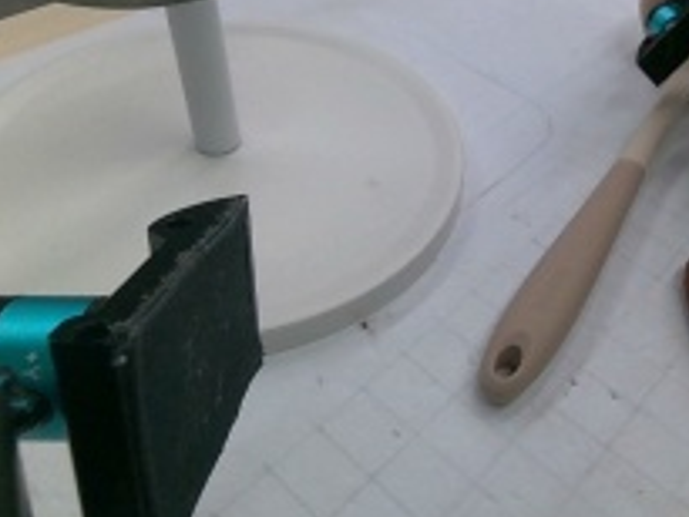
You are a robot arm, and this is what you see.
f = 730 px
Looking at this photo, is the surface at x=42, y=317 farther from the camera than the surface at x=166, y=125? Answer in JSON.
Answer: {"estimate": false}
Camera-to-surface at x=586, y=387 range? Report lengths in m. A rough figure will do. Answer in JSON.
Answer: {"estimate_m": 0.24}
What distance separates the surface at x=552, y=82 from the surface at x=166, y=125? Report lengths in m. A rough figure will do. Answer in JSON.
Answer: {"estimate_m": 0.20}
farther from camera: the surface at x=48, y=481 than the surface at x=478, y=125? Answer in JSON.
Answer: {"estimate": false}
